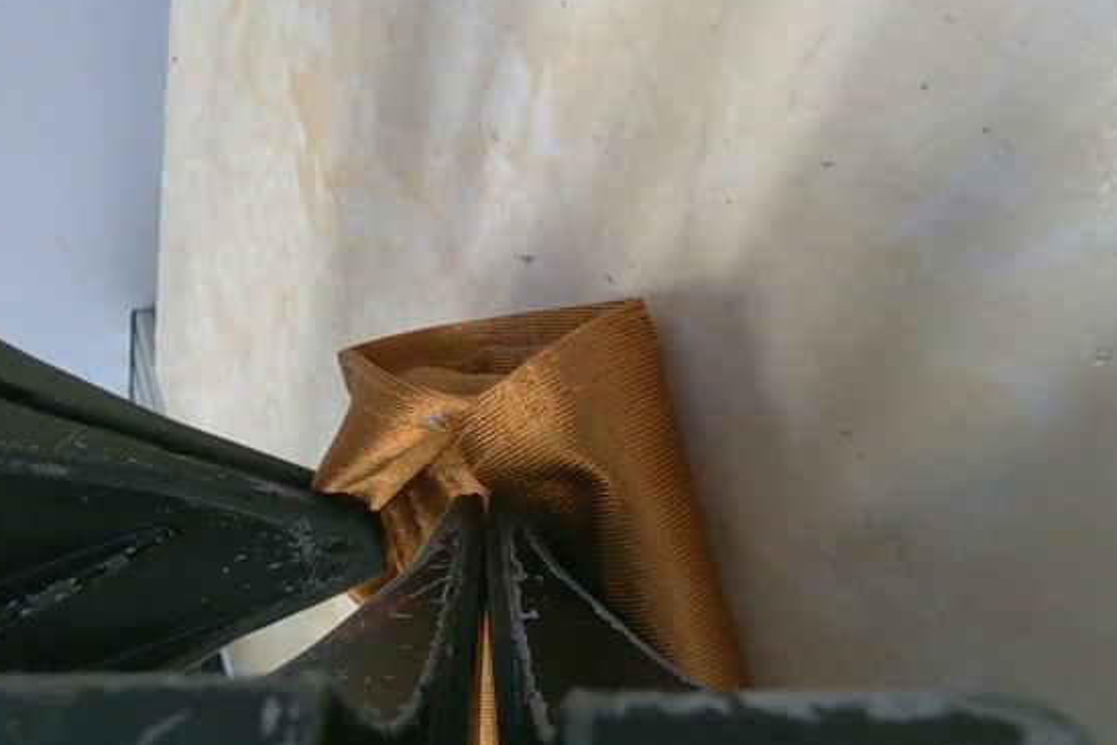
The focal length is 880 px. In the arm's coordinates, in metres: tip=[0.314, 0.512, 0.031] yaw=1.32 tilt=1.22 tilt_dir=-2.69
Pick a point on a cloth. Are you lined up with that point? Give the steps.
Cloth: pixel (513, 404)
Spot straight below the gripper: (539, 504)
Gap right in the image: about 0.025 m (as if seen from straight overhead; perspective puts the point's pixel left of the landing spot)
Gap up in the image: about 0.021 m
Image right, in the arm's axes = (cos(yaw), sin(yaw)) = (cos(1.32), sin(1.32)) = (0.248, 0.969)
Image up, in the arm's axes = (-sin(yaw), cos(yaw)) = (-0.969, 0.248)
Move = gap right * image right + gap up * image up = 0.025 * (0.248, 0.969) + 0.021 * (-0.969, 0.248) = (-0.014, 0.029) m
Goal = tip + move = (0.314, 0.512) + (-0.014, 0.029) = (0.300, 0.541) m
Distance to move = sqrt((-0.014)^2 + 0.029^2) = 0.032 m
Lined up (within 0.02 m)? 0.032 >= 0.02, so no
